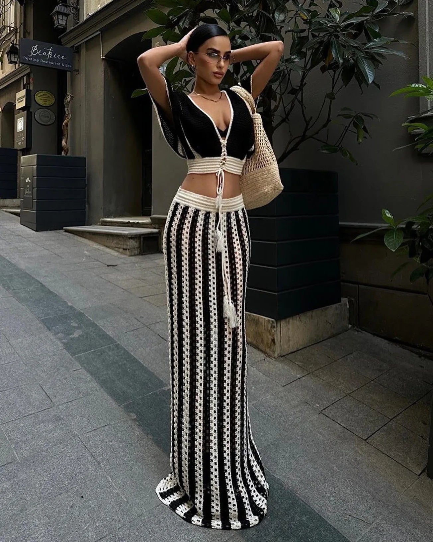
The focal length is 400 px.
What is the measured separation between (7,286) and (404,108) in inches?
174

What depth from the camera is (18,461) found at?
195 centimetres

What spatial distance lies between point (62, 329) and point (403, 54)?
3405mm

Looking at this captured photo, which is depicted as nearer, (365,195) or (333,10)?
(333,10)

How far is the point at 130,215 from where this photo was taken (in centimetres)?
936

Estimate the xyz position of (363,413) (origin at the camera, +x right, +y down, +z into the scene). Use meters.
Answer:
(0.93, 0.90, 2.51)

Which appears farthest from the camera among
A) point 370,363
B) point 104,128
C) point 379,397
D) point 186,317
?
point 104,128

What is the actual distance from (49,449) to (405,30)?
4058 mm

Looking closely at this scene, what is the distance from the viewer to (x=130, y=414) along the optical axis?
93.4 inches

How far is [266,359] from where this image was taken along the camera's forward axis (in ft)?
10.4

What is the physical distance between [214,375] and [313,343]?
202 cm

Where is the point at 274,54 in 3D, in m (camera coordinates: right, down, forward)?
(0.25, -0.94, 1.72)

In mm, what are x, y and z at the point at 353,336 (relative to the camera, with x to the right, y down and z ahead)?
(1269, 605, 3672)

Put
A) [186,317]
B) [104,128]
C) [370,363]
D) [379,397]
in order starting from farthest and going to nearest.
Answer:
[104,128] → [370,363] → [379,397] → [186,317]

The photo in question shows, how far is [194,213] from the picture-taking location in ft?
5.34

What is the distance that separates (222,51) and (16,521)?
206cm

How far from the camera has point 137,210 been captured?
9.55 metres

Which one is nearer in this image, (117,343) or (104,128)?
(117,343)

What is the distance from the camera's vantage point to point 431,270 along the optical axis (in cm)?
244

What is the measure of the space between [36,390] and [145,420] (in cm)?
79

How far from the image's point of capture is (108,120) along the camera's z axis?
8.82 meters

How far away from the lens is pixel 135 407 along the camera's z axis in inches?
96.2

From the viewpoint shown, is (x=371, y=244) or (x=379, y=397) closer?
(x=379, y=397)
